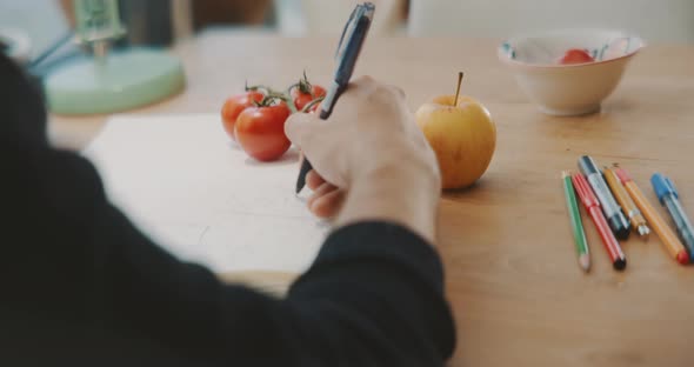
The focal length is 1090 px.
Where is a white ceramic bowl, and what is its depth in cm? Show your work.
Position in the image: (568, 77)
Edges: (513, 72), (642, 46)
Span in pixels = √((642 - 513)² + (72 - 46)²) = 132 px
Real span ≈ 14.0 cm
Depth = focal length × real span / span in pixels = 1090 × 14.0 / 132 = 115.6 cm
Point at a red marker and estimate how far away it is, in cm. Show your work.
Position in the image: (600, 221)
Edges: (575, 174), (622, 269)
Span in pixels = √((622 - 575)² + (269 - 174)²) = 106 px
Real span ≈ 8.8 cm
Depth = focal length × real span / span in pixels = 1090 × 8.8 / 106 = 90.5 cm
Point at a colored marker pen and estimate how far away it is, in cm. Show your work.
Position in the image: (605, 198)
Edges: (582, 157), (626, 238)
Span in pixels = √((626 - 582)² + (238 - 157)²) = 92 px
Real span ≈ 7.8 cm
Depth = focal length × real span / span in pixels = 1090 × 7.8 / 92 = 92.4 cm
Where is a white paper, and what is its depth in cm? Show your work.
Position in the image: (206, 194)
Edges: (98, 138), (317, 251)
Span in pixels = √((317 - 98)² + (251 - 138)²) = 246 px
Real span ≈ 23.7 cm
Depth = focal length × real span / span in pixels = 1090 × 23.7 / 246 = 105.0 cm
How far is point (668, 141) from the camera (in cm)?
108.2
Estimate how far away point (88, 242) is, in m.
0.641
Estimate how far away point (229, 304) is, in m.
0.669
